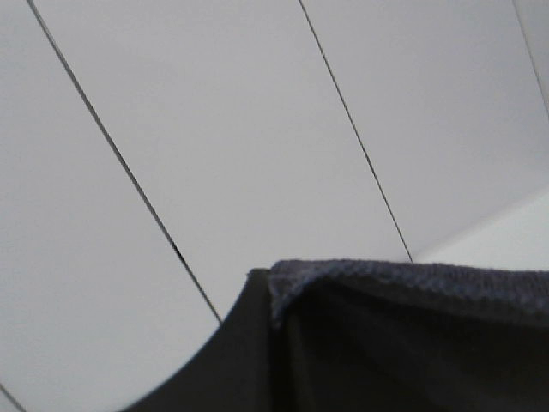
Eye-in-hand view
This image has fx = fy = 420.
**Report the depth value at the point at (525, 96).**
Approx. 87.5 centimeters.

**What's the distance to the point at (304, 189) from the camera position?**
Approx. 79.1 centimeters.

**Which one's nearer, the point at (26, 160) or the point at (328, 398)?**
The point at (328, 398).

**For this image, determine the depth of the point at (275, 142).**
Approx. 75.5 centimeters.

